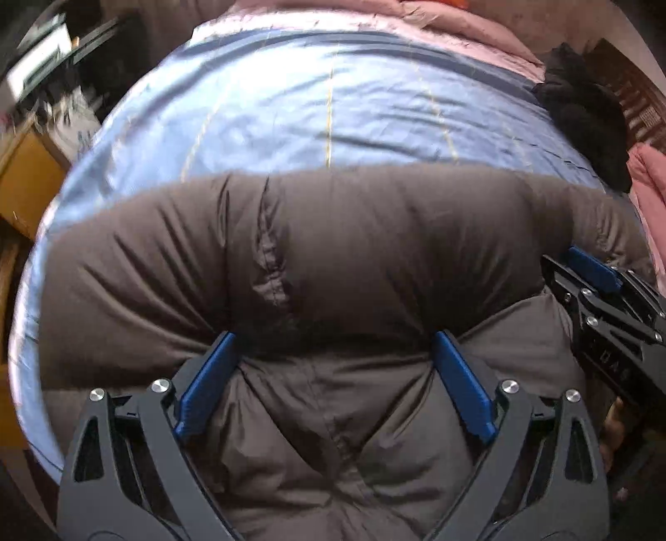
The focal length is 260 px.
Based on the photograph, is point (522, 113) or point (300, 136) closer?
point (300, 136)

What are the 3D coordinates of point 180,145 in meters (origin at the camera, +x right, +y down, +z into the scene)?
(-0.178, -0.137, 0.234)

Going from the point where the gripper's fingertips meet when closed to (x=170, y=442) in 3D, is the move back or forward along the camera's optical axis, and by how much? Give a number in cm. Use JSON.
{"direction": "back", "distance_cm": 8.8}

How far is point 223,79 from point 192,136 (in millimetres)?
155

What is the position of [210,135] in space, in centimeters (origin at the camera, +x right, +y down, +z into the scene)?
(-14.0, -14.5, 23.9)

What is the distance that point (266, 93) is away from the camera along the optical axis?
0.277m

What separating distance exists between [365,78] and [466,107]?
17.1 centimetres

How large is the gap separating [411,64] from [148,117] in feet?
1.539

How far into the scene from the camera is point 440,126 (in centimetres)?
28.0

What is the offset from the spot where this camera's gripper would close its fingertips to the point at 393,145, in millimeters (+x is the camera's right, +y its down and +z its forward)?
(64, -162, 119)

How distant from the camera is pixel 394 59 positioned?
364 millimetres

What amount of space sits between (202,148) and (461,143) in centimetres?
30.9

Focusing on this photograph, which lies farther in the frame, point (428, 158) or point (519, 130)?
point (519, 130)

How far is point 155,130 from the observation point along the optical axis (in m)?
0.246

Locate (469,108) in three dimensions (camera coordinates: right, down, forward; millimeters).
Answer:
(223, -255, 319)

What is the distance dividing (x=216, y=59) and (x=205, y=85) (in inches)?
4.52

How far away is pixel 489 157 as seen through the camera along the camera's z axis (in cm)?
27.0

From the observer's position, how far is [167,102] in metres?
0.274

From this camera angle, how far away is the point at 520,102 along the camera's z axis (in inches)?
15.87

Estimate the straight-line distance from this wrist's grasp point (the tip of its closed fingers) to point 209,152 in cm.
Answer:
22.5

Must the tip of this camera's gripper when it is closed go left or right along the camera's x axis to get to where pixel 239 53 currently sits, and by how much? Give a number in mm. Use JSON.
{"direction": "left", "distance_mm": 182}

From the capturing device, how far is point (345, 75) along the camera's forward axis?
31.1 centimetres

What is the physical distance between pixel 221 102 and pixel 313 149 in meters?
0.167

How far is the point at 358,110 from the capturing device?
10.70 inches

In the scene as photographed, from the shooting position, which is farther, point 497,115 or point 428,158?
point 497,115
